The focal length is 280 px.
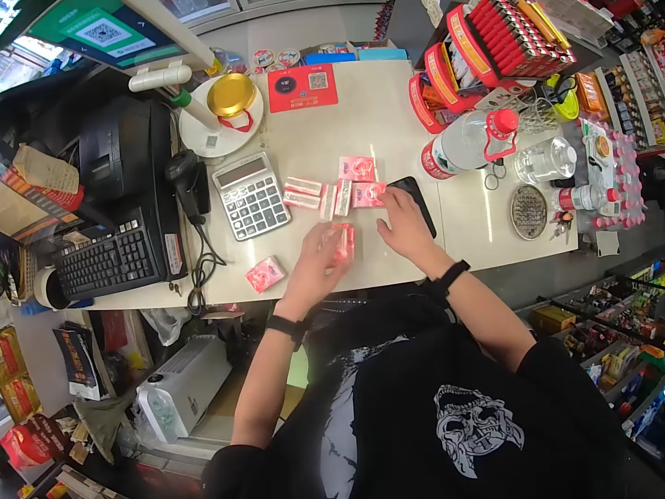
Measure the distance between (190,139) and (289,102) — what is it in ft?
0.833

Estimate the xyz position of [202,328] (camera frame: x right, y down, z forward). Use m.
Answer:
(-0.720, 0.440, 1.396)

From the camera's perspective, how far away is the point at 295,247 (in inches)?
24.24

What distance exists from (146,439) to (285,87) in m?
1.123

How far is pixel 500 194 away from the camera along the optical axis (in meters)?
0.632

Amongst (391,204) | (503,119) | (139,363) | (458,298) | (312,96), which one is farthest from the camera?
(139,363)

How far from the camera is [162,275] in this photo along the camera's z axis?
1.625ft

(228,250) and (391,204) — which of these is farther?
(228,250)

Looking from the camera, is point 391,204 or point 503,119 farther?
point 391,204

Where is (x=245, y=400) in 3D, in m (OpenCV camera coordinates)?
(-0.133, 0.234, 0.373)

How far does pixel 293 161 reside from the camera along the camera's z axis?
597mm

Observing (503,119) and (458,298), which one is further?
(458,298)

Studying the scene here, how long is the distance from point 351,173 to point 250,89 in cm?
31.4

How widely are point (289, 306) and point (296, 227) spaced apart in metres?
0.206

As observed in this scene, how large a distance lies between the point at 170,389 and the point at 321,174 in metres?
0.786

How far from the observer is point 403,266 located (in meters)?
0.611

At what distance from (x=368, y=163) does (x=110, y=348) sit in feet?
3.743

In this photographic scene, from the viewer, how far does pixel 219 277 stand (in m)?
0.618

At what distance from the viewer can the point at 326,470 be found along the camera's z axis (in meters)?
0.206

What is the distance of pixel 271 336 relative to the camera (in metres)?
0.429

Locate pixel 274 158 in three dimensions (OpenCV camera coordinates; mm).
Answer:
(-132, -208, 606)

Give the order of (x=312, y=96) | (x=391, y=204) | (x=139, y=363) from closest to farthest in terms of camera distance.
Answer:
1. (x=391, y=204)
2. (x=312, y=96)
3. (x=139, y=363)

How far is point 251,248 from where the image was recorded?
61.3 centimetres
